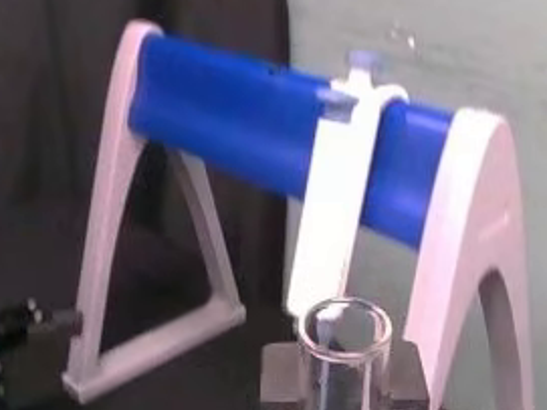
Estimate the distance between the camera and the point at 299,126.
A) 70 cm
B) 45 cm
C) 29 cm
B)

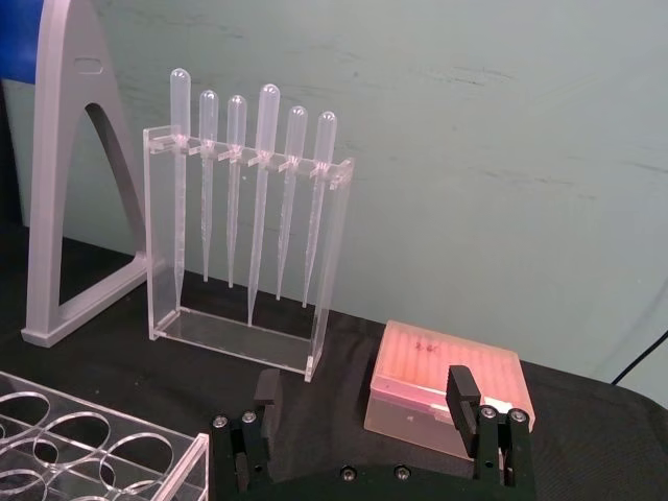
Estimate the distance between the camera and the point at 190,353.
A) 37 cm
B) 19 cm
A)

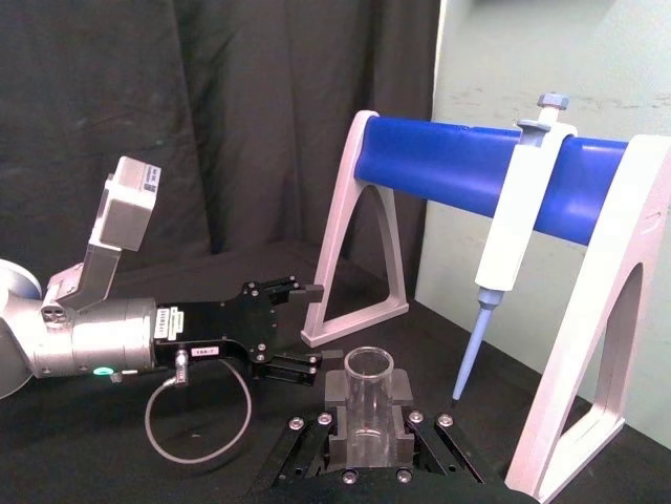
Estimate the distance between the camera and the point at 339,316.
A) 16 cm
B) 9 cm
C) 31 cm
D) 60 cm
D)

